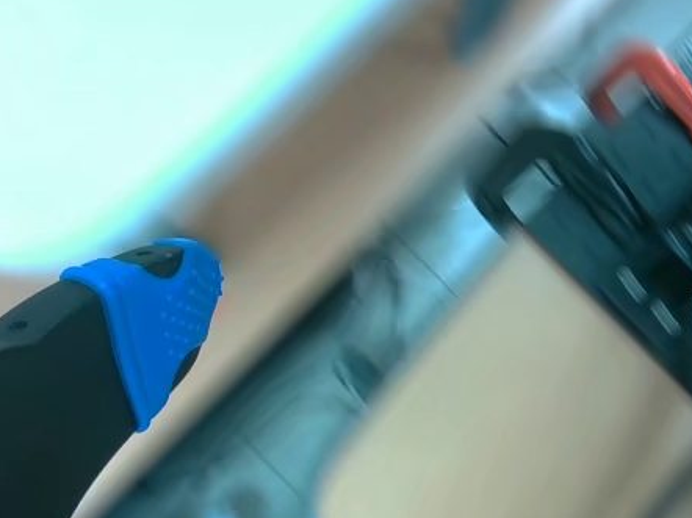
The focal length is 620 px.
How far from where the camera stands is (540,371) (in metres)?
0.401

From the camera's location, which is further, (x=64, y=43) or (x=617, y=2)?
(x=617, y=2)

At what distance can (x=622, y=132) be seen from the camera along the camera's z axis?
1.345ft

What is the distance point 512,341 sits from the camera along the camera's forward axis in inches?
15.88

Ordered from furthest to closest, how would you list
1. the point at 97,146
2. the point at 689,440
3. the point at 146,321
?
the point at 689,440
the point at 97,146
the point at 146,321

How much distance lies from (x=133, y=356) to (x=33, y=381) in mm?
19

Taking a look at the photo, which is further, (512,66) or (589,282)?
(512,66)

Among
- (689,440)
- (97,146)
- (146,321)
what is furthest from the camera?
(689,440)

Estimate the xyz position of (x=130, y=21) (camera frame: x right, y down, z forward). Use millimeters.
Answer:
(-73, -81, 213)

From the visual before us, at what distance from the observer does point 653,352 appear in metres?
0.387

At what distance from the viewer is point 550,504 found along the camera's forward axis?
15.58 inches

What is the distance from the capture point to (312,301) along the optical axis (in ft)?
1.406

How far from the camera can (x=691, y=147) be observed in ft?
1.320

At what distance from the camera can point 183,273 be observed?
10.8 centimetres

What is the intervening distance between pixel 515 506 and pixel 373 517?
0.094 m

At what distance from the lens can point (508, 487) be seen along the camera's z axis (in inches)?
15.64

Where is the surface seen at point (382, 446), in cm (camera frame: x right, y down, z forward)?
(2.4, 12.2, 40.0)

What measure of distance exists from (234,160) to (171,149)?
2.1 cm

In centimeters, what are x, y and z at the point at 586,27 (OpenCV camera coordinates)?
(17.9, -17.3, 43.9)

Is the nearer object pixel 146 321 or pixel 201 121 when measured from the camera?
pixel 146 321

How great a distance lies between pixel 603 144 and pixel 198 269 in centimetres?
37.1

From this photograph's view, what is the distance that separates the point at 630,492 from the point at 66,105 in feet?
1.284

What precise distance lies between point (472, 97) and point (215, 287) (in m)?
0.358
